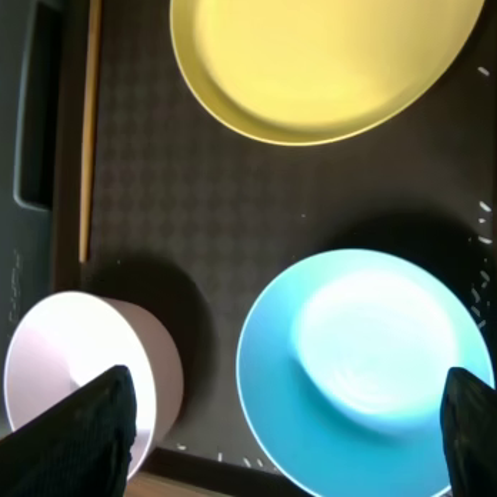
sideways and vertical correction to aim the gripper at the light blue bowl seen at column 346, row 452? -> Right: 3.3cm, down: 13.4cm
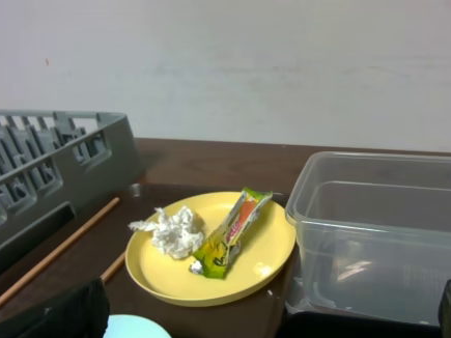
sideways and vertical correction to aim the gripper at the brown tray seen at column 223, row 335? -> Left: 4.0cm, down: 16.3cm
